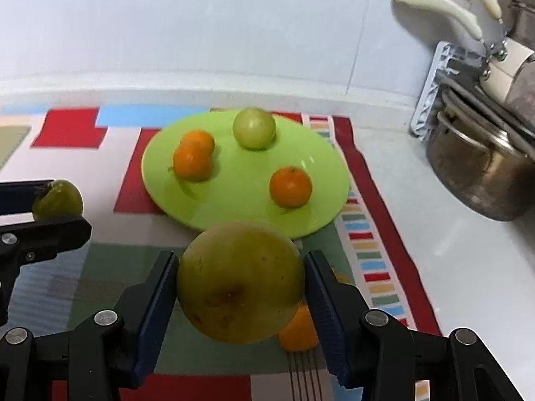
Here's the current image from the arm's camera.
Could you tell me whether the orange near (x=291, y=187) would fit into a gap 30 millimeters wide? no
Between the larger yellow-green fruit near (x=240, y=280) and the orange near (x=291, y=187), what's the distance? 203 millimeters
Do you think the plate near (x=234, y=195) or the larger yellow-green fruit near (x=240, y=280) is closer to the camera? the larger yellow-green fruit
